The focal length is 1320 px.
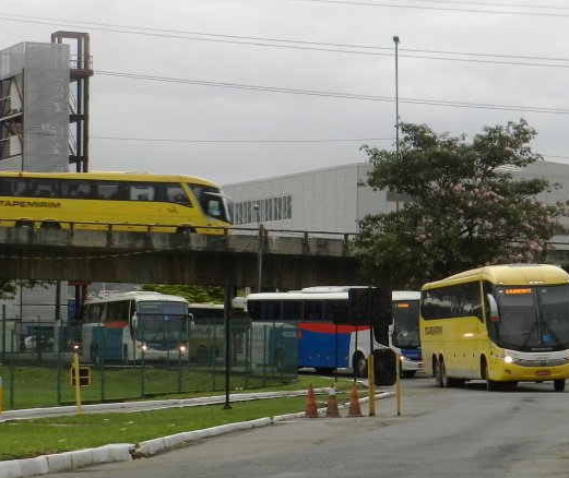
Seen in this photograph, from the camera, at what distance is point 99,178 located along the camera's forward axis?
61359 millimetres

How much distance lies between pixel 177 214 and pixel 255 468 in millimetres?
46632

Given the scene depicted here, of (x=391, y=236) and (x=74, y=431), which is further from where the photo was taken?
(x=391, y=236)

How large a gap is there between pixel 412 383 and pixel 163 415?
1908cm

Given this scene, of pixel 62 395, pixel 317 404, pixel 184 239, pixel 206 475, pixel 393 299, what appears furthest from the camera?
pixel 184 239

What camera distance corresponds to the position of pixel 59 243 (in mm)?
56447

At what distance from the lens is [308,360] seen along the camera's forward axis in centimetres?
5230

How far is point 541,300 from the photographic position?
3649cm

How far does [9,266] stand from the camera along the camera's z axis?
5779 centimetres

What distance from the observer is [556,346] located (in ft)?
119

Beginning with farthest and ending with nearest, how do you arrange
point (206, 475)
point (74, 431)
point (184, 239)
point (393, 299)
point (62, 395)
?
point (184, 239)
point (393, 299)
point (62, 395)
point (74, 431)
point (206, 475)

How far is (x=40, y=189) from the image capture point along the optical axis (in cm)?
6090

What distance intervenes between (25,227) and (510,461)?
1697 inches

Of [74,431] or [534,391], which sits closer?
[74,431]

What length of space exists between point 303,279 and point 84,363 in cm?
2442

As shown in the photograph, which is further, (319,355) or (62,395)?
(319,355)

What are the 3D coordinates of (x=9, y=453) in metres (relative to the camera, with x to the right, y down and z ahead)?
(-3.49, 2.72, 16.69)

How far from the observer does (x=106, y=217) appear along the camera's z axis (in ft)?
200

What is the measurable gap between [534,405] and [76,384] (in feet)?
33.0

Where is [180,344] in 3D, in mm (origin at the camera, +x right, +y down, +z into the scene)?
(-3066, 3115, 38919)

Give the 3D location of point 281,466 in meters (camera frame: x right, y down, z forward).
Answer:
(-0.04, 2.68, 15.46)

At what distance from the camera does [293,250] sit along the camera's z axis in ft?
196

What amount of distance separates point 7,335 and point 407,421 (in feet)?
66.8
